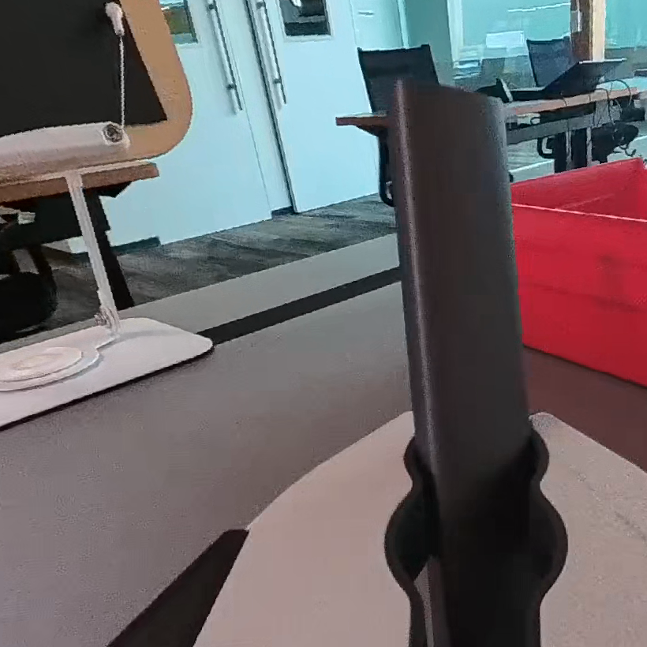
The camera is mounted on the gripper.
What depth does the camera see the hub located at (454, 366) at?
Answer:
10.9 centimeters
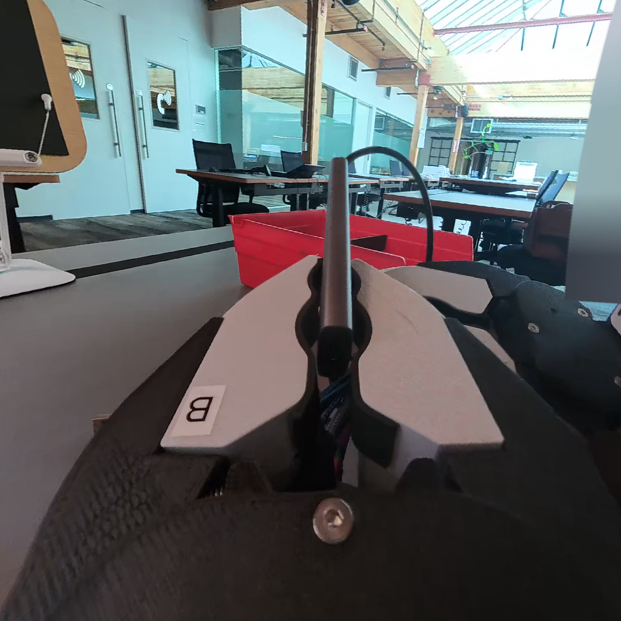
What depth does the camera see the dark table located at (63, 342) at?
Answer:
35.2 centimeters
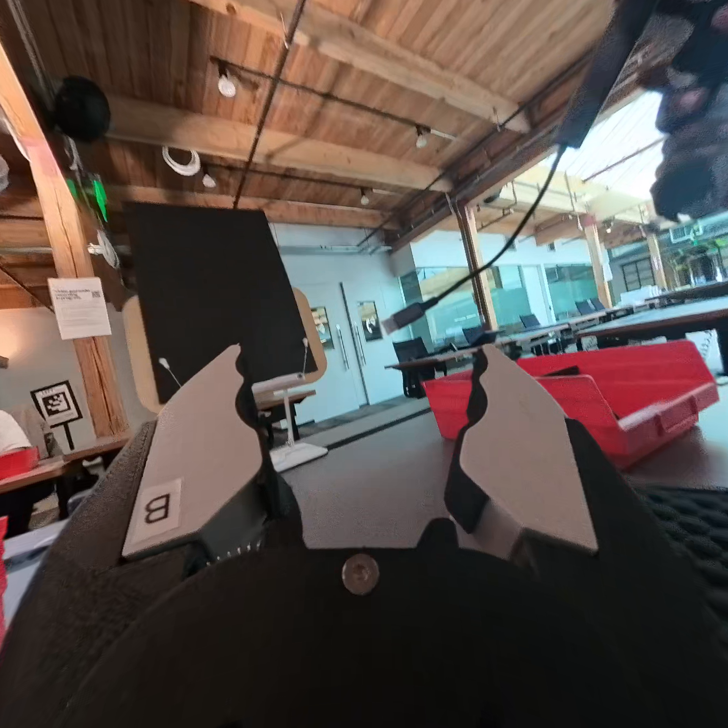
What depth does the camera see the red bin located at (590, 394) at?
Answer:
28.9 centimeters
